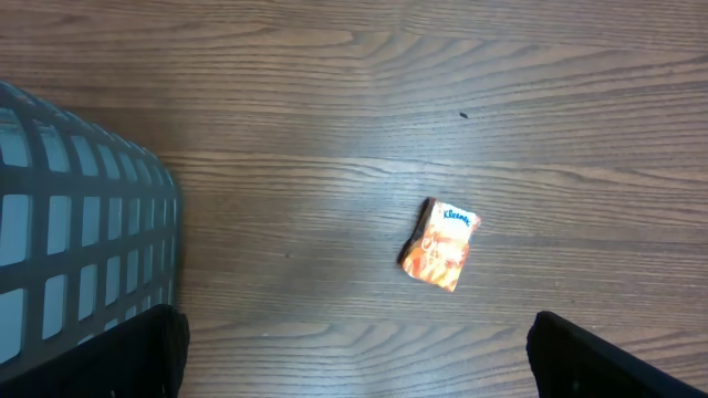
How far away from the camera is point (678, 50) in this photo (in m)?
0.36

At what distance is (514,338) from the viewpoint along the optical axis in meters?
0.36

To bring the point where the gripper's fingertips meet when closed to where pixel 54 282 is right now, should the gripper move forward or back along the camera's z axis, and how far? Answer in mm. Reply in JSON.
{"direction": "forward", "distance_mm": 61}

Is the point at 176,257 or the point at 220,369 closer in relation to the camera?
the point at 176,257

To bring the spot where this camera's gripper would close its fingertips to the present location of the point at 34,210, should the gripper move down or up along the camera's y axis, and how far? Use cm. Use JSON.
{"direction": "up", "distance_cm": 3.0}

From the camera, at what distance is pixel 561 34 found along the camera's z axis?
0.36 metres

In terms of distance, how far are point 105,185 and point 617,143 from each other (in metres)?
0.44

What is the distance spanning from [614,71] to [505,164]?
0.485ft

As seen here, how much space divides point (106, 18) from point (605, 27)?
490 millimetres

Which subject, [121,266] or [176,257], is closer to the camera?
[121,266]

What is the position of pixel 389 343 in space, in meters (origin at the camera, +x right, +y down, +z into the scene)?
(0.034, 0.141, 0.354)

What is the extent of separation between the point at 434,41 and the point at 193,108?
0.798 ft

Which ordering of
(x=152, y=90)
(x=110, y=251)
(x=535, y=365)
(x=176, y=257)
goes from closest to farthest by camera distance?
(x=535, y=365) → (x=110, y=251) → (x=176, y=257) → (x=152, y=90)

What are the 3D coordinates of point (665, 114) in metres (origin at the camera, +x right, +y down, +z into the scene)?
(0.316, -0.087, 0.362)

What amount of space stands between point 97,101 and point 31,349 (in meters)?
0.28

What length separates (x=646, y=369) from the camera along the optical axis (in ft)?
0.21

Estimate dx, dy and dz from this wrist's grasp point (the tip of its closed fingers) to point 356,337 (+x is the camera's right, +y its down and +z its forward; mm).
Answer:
(2, 102, 258)

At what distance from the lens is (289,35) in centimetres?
34.6

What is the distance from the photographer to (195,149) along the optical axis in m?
0.34

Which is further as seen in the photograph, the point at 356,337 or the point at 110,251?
the point at 356,337

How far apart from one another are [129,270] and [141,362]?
17.2cm

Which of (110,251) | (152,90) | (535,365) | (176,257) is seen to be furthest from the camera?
(152,90)

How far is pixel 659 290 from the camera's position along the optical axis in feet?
1.20

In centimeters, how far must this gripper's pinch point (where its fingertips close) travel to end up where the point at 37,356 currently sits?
14.5

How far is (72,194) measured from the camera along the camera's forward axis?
164mm

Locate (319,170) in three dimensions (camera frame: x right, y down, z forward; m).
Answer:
(-0.035, -0.028, 0.349)

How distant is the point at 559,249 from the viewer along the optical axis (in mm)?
360
